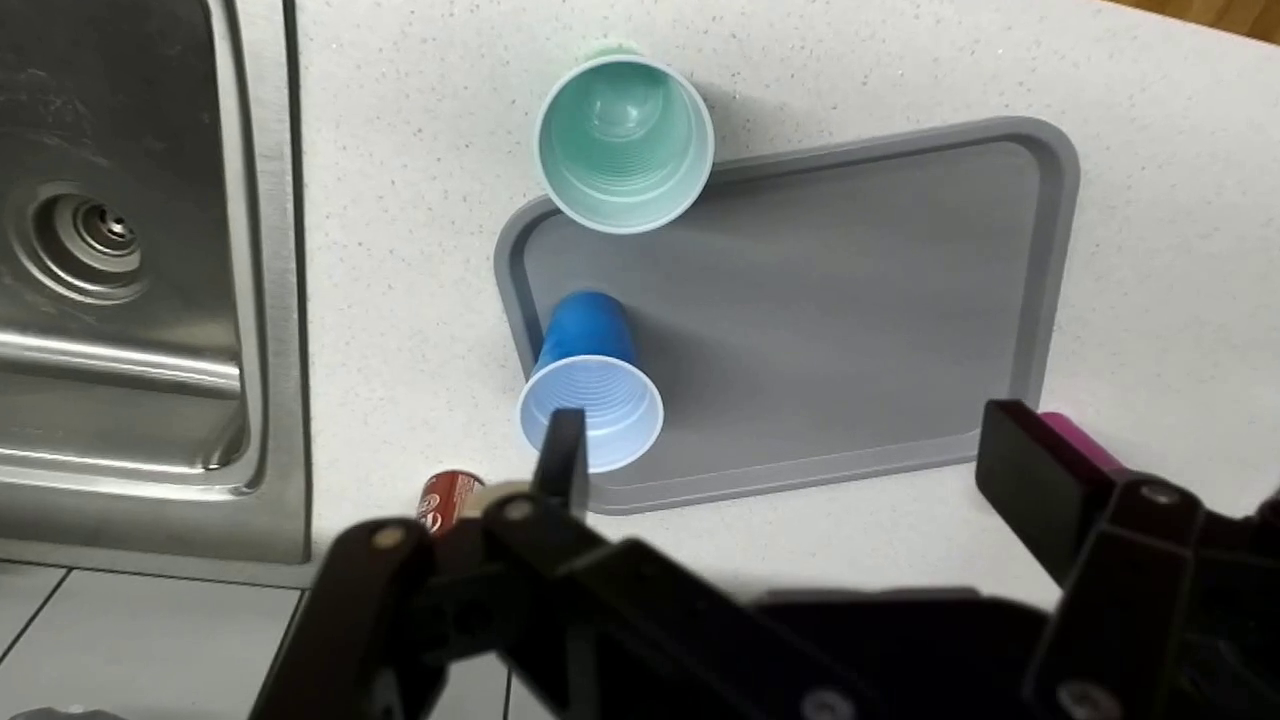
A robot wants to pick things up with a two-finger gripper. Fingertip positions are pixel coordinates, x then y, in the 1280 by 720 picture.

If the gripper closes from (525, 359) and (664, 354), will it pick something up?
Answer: Yes

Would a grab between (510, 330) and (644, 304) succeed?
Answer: No

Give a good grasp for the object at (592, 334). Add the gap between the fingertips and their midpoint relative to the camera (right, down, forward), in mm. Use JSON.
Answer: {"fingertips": [[522, 361], [657, 336]], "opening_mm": 88, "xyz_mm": [-37, -2, 466]}

